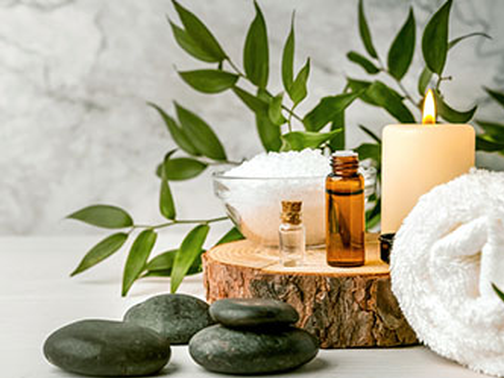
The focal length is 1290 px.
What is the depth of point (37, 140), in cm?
114.7
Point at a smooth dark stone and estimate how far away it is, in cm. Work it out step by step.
Location: (252, 349)
Edge pixels: (190, 349), (318, 349)
Size in the image = 318 − 190 = 128 px
Physical size ≈ 7.3 cm
Depth = focal length × physical size / size in the image = 1290 × 7.3 / 128 = 73.6 cm
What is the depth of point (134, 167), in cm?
114.7
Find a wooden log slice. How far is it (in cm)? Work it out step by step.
Location: (315, 292)
Edge pixels: (202, 258), (412, 330)
Size in the image = √((412 − 202)² + (330 − 258)²) = 222 px
Physical size ≈ 13.7 cm
Depth = focal length × physical size / size in the image = 1290 × 13.7 / 222 = 79.6 cm
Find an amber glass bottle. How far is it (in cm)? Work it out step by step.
Location: (345, 211)
Edge pixels: (345, 151), (345, 266)
Size in the image = 266 − 151 = 115 px
Physical size ≈ 7.3 cm
Depth = focal length × physical size / size in the image = 1290 × 7.3 / 115 = 81.9 cm
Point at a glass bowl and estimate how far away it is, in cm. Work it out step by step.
Location: (267, 204)
Edge pixels: (223, 204), (374, 192)
Size in the image = √((374 − 223)² + (204 − 192)²) = 151 px
Physical size ≈ 10.3 cm
Depth = focal length × physical size / size in the image = 1290 × 10.3 / 151 = 88.0 cm
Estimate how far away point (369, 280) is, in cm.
79.7
